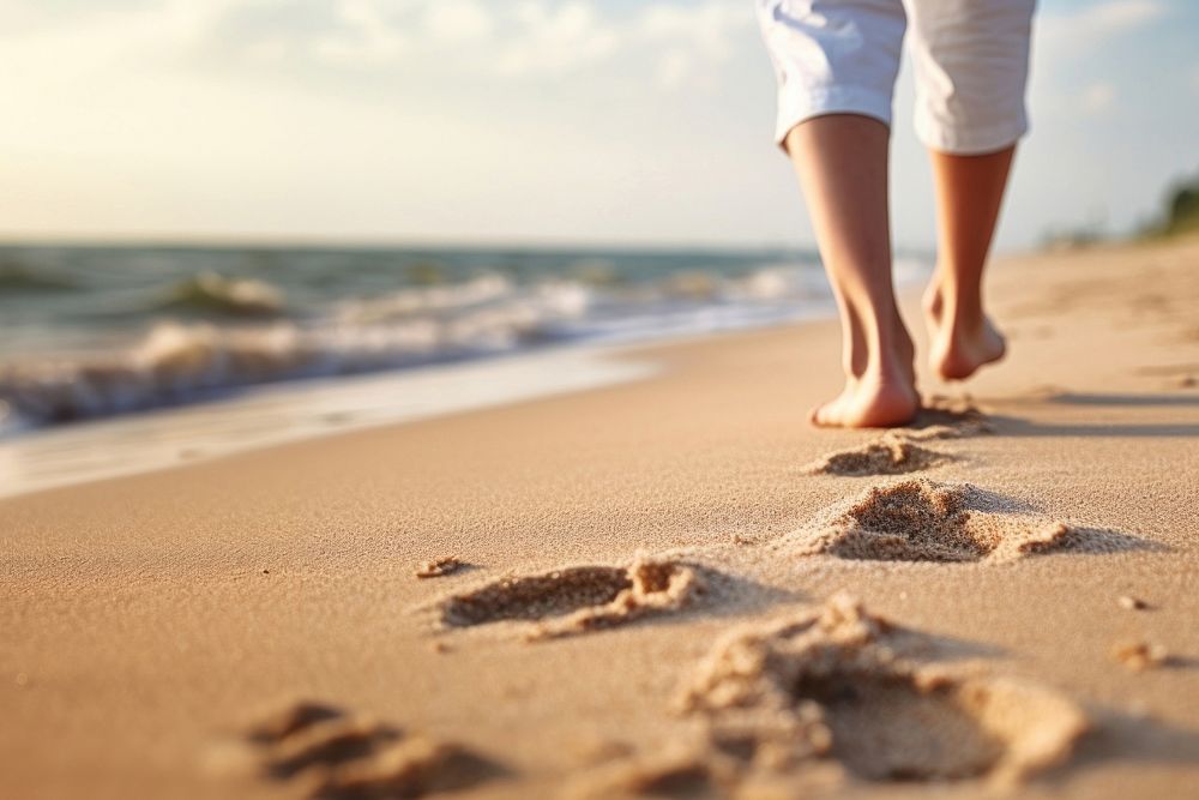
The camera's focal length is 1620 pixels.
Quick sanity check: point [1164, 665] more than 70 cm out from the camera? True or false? true
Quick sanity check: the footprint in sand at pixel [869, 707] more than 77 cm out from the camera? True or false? true
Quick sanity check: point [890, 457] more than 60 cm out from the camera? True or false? true
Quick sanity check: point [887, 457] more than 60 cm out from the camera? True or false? true
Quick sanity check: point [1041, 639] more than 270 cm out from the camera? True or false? false
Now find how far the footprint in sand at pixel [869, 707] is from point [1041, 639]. 13.9 cm
